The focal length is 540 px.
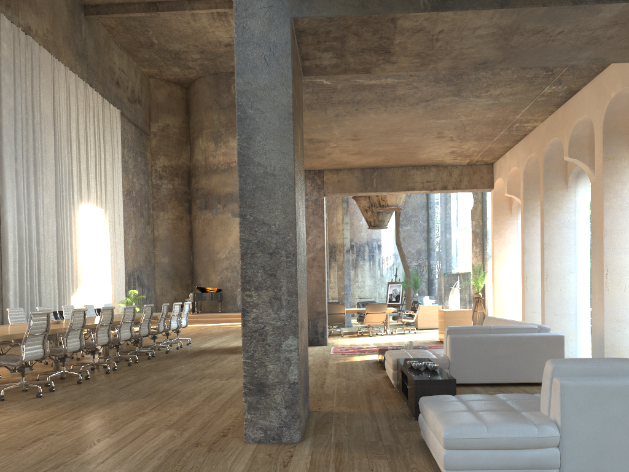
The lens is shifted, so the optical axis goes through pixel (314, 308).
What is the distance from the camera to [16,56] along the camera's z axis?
14762mm

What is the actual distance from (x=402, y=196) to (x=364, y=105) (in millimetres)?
8563

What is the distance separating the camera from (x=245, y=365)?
422cm

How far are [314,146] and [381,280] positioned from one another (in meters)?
16.0

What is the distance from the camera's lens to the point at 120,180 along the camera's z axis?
21668 mm

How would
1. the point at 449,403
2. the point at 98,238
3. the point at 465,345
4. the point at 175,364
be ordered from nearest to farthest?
1. the point at 449,403
2. the point at 465,345
3. the point at 175,364
4. the point at 98,238

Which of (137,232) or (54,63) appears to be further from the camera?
(137,232)

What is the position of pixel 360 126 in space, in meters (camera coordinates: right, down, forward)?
(0.75, -2.96, 8.75)

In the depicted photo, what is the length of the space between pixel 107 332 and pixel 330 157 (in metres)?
5.38

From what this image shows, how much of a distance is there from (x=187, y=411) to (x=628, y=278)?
5598 millimetres

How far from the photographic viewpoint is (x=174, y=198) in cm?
2638

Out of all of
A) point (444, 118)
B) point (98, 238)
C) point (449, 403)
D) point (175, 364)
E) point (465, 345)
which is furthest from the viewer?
point (98, 238)

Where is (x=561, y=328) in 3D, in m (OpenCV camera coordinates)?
(4.04, 0.32, 8.83)

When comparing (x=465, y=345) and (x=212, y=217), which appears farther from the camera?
(x=212, y=217)

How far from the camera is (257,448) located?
4.06 meters

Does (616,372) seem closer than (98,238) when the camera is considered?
Yes

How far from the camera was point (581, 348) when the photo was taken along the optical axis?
96.0 ft

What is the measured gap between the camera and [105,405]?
5.80 m

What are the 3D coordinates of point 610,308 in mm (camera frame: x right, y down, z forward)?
(3743, -3, 6831)

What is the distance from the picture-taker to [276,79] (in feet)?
13.6

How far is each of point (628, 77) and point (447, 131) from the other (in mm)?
3321

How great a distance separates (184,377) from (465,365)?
3873 mm

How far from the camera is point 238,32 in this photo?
4.14m
